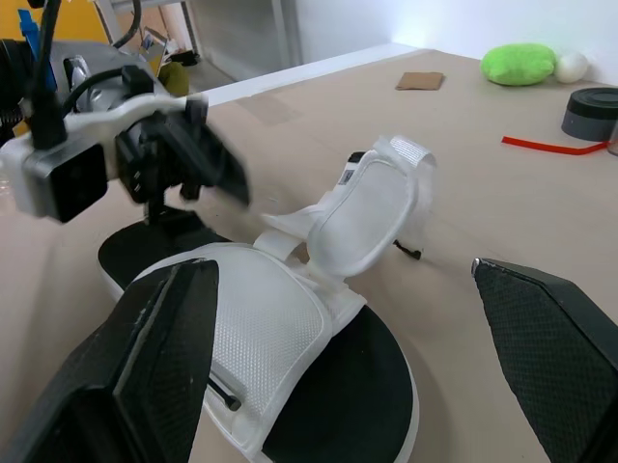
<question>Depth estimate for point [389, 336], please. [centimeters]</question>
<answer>Roughly 20.7cm from the viewpoint.</answer>
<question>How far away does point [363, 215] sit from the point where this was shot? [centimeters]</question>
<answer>Roughly 21.0cm from the viewpoint.</answer>
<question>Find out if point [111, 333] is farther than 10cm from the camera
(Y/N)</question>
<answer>N</answer>
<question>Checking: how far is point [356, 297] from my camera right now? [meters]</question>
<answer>Its depth is about 0.210m.</answer>
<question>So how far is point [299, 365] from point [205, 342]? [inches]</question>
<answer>About 3.4in, straight-line.</answer>
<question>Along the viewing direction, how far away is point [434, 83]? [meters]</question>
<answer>Close to 0.606m.</answer>
